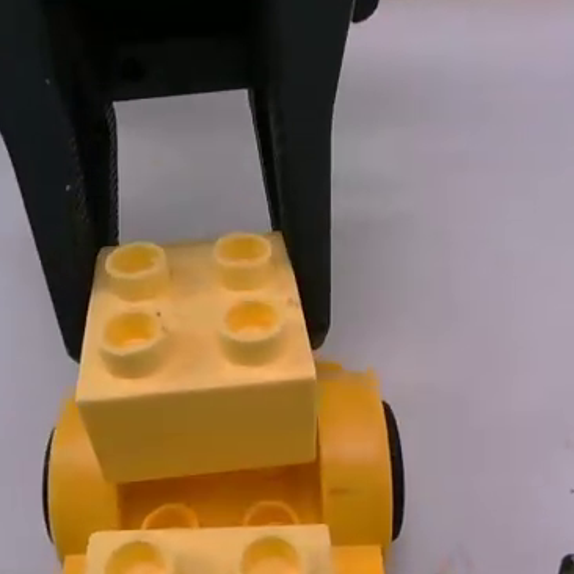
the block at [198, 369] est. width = 0.033 meters
